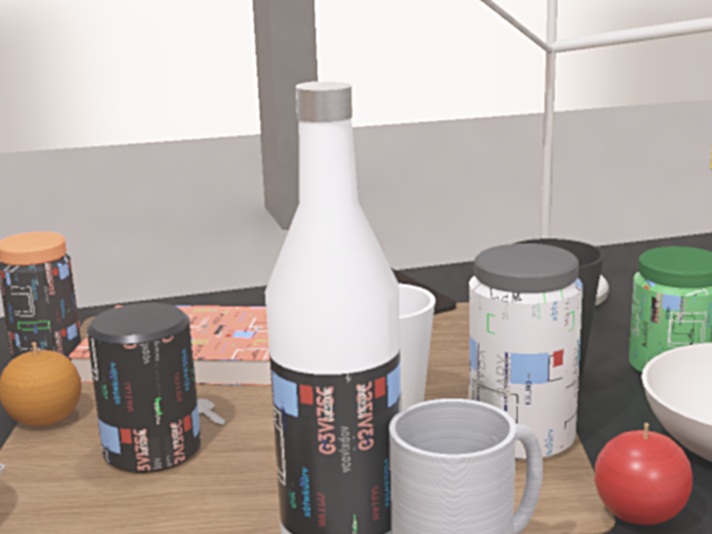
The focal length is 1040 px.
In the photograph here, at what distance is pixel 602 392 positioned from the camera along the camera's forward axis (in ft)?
2.87

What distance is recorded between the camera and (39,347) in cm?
95.1

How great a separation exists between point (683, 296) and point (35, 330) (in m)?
0.57

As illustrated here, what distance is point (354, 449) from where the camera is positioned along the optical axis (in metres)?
0.58

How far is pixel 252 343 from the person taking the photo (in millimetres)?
939

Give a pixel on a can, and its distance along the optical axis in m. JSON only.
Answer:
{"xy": [145, 387], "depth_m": 0.747}

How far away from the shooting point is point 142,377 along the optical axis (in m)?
0.74

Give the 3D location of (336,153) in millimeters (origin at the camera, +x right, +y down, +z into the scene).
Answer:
(-10, -60, 553)

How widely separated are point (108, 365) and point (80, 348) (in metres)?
0.21

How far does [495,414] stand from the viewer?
601mm

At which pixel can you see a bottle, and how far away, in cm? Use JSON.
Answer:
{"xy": [333, 369], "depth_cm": 56.7}

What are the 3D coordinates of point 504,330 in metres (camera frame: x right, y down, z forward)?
(0.106, 0.046, 0.733)

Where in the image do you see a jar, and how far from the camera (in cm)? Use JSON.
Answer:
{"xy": [676, 302], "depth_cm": 85.8}

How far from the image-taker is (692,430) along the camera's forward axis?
2.349 ft

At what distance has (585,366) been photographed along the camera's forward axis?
92.8 cm

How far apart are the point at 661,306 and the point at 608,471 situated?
24.3 cm
